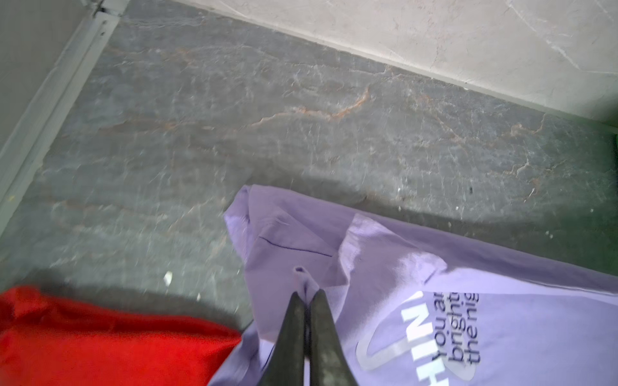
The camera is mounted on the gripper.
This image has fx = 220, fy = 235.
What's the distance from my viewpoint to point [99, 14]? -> Looks like 0.290 m.
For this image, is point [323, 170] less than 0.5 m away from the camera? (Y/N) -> Y
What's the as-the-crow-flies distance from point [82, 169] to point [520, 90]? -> Roughly 0.662 m in a straight line.
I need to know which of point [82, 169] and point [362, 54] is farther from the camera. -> The farther one is point [362, 54].
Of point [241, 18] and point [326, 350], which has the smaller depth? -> Point [326, 350] is nearer the lens.
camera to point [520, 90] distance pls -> Somewhere near 0.393 m.
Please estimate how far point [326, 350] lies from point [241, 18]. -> Roughly 0.408 m in a straight line.
